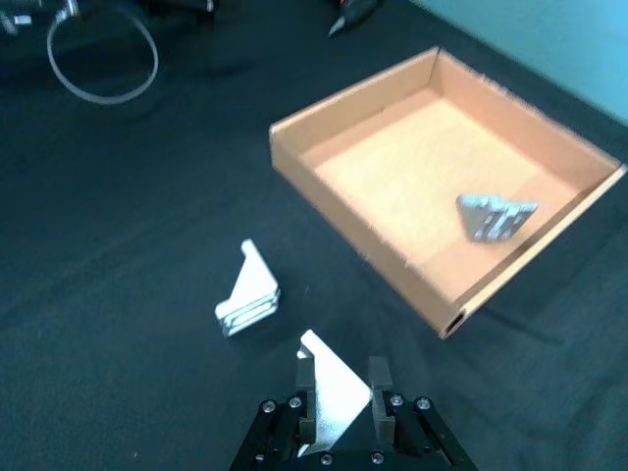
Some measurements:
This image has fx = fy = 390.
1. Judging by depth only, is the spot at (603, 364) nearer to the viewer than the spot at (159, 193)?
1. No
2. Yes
2
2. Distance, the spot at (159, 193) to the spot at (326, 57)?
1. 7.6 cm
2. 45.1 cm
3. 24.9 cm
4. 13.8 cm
3
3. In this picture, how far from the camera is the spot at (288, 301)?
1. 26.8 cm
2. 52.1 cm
1
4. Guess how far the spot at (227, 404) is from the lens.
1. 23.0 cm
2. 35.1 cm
1
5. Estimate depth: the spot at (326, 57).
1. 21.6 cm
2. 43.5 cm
2
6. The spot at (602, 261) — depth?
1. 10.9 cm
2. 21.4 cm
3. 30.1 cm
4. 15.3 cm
3
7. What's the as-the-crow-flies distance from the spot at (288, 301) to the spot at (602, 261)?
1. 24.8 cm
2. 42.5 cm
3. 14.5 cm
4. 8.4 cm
1
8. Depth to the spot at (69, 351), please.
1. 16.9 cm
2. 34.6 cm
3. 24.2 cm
3
